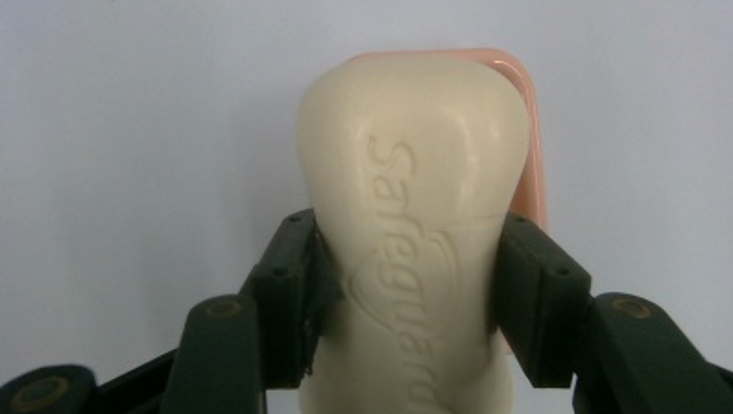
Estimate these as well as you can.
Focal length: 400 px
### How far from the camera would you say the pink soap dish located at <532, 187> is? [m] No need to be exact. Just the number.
0.18

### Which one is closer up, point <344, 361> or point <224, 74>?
point <344, 361>

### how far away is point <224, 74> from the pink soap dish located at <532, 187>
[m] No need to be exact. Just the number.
0.14

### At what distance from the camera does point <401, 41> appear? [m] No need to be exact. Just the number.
0.18

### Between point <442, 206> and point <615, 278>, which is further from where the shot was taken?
point <615, 278>

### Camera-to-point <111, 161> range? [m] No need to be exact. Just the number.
0.17

